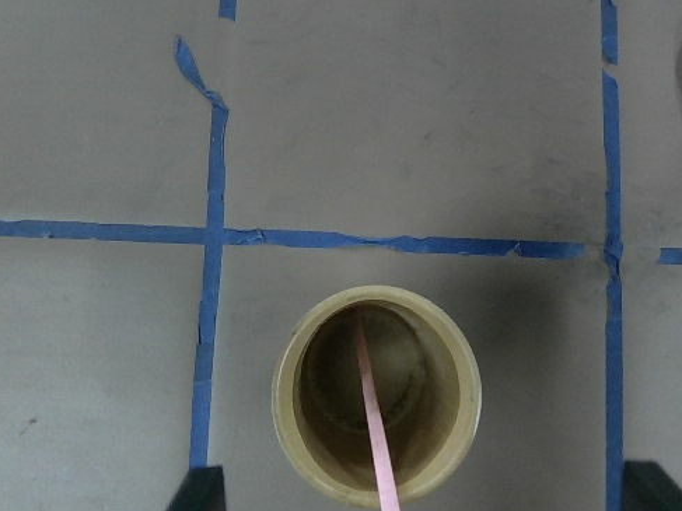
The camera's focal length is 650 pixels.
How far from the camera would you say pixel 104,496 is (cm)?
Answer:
I'd estimate 37.2 centimeters.
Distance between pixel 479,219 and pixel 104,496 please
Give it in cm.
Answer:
approx 26.6 centimeters
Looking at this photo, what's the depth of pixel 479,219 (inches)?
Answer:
Roughly 15.1 inches from the viewpoint.
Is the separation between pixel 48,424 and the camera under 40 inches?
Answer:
Yep
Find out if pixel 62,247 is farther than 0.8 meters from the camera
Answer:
Nope
